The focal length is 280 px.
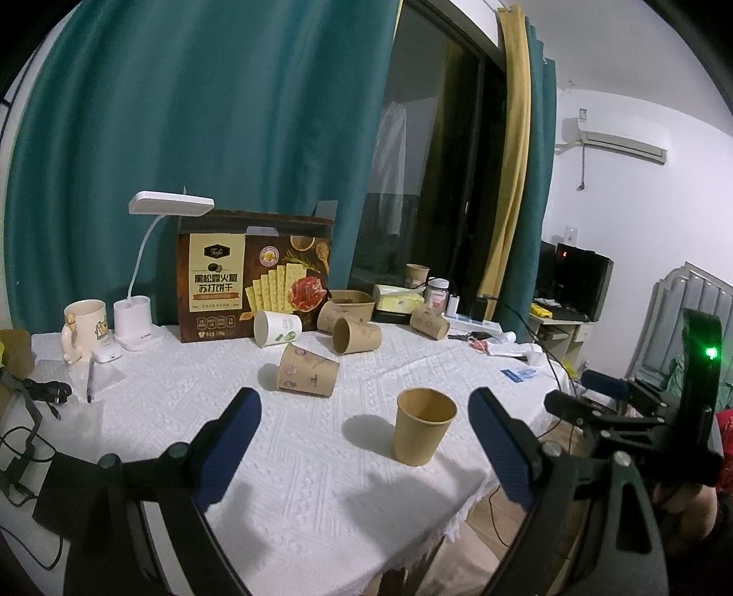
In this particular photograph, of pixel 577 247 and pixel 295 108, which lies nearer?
pixel 295 108

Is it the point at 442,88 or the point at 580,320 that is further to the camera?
the point at 580,320

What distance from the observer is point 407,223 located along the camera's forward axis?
1510 mm

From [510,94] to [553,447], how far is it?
1506mm

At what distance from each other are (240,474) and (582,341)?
2114 millimetres

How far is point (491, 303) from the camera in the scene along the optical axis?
1.209 meters

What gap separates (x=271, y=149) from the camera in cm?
55.9

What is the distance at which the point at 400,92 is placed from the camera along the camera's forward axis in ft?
4.480

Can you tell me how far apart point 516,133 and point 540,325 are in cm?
93.1

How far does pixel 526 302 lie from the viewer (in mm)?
1143

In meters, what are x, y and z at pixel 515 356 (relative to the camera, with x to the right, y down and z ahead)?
(0.389, 0.113, 0.641)

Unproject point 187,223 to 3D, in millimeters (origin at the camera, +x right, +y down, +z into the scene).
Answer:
(-314, -160, 416)

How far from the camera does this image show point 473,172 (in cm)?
119.3

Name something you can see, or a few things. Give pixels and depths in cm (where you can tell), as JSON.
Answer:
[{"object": "plain brown cup", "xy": [424, 427], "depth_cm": 27.3}, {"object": "radiator", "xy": [683, 312]}, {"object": "white worktop", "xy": [321, 459], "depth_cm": 29.5}]

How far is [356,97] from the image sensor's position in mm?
544

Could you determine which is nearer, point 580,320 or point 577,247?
point 580,320

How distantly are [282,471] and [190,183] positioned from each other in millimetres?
562

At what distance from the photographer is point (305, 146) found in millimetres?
594
